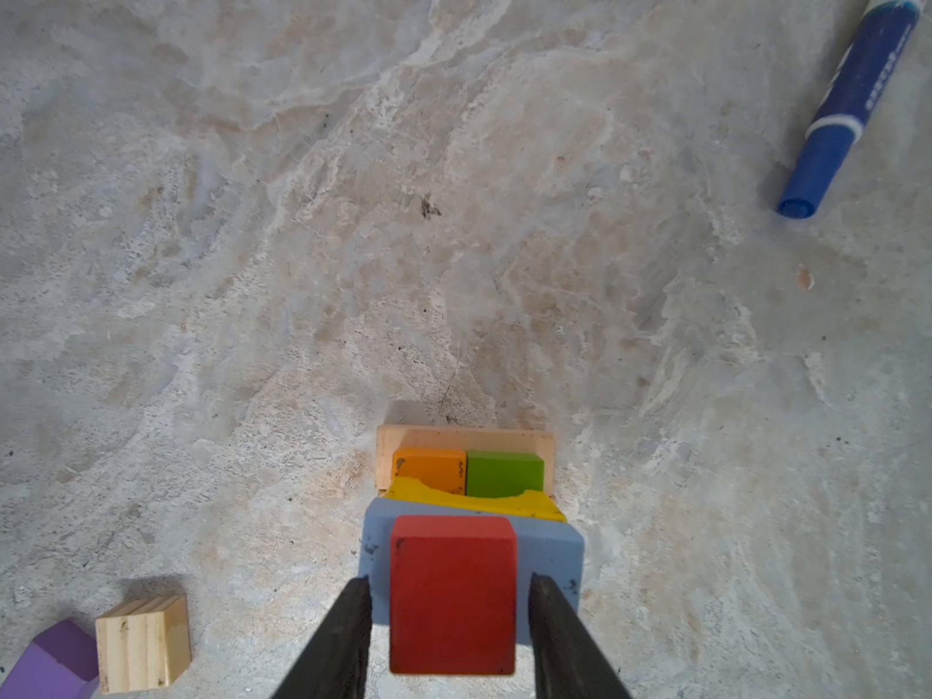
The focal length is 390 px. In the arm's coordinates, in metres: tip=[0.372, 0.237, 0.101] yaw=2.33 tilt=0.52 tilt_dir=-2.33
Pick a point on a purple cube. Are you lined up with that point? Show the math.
Purple cube: at (55, 671)
Where the gripper would land: (443, 601)
Offset right in the image ≈ -0.166 m
Offset up in the image ≈ -0.060 m
Image right, in the arm's axes = (cos(yaw), sin(yaw)) = (cos(2.33), sin(2.33)) = (-0.688, 0.725)
Image up, in the arm's axes = (-sin(yaw), cos(yaw)) = (-0.725, -0.688)
Move = offset right × image right + offset up × image up = -0.166 × (-0.688, 0.725) + (-0.060) × (-0.725, -0.688) = (0.158, -0.079) m
Target = tip + move = (0.372, 0.237) + (0.158, -0.079) = (0.530, 0.158) m
Distance to move = √(0.158² + (-0.079)²) = 0.177 m
Lined up (within 0.02 m)? 0.177 ≥ 0.02, so no
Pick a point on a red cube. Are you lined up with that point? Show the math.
Red cube: at (455, 557)
Where the gripper would land: (443, 601)
Offset right in the image ≈ 0.003 m
Offset up in the image ≈ 0.012 m
Image right, in the arm's axes = (cos(yaw), sin(yaw)) = (cos(2.33), sin(2.33)) = (-0.688, 0.725)
Image up, in the arm's axes = (-sin(yaw), cos(yaw)) = (-0.725, -0.688)
Move = offset right × image right + offset up × image up = 0.003 × (-0.688, 0.725) + 0.012 × (-0.725, -0.688) = (-0.011, -0.006) m
Target = tip + move = (0.372, 0.237) + (-0.011, -0.006) = (0.361, 0.231) m
Distance to move = √((-0.011)² + (-0.006)²) = 0.013 m
Lined up (within 0.02 m)? 0.013 < 0.02, so yes
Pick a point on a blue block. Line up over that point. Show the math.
Blue block: at (552, 544)
Where the gripper would land: (443, 601)
Offset right in the image ≈ 0.030 m
Offset up in the image ≈ 0.008 m
Image right, in the arm's axes = (cos(yaw), sin(yaw)) = (cos(2.33), sin(2.33)) = (-0.688, 0.725)
Image up, in the arm's axes = (-sin(yaw), cos(yaw)) = (-0.725, -0.688)
Move = offset right × image right + offset up × image up = 0.030 × (-0.688, 0.725) + 0.008 × (-0.725, -0.688) = (-0.026, 0.016) m
Target = tip + move = (0.372, 0.237) + (-0.026, 0.016) = (0.346, 0.253) m
Distance to move = √((-0.026)² + 0.016²) = 0.031 m
Already lined up (within 0.02 m)? 0.031 ≥ 0.02, so no
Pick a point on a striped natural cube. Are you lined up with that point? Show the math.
Striped natural cube: at (144, 629)
Where the gripper would land: (443, 601)
Offset right in the image ≈ -0.129 m
Offset up in the image ≈ -0.044 m
Image right, in the arm's axes = (cos(yaw), sin(yaw)) = (cos(2.33), sin(2.33)) = (-0.688, 0.725)
Image up, in the arm's axes = (-sin(yaw), cos(yaw)) = (-0.725, -0.688)
Move = offset right × image right + offset up × image up = -0.129 × (-0.688, 0.725) + (-0.044) × (-0.725, -0.688) = (0.121, -0.063) m
Target = tip + move = (0.372, 0.237) + (0.121, -0.063) = (0.493, 0.174) m
Distance to move = √(0.121² + (-0.063)²) = 0.136 m
Lined up (within 0.02 m)? 0.136 ≥ 0.02, so no
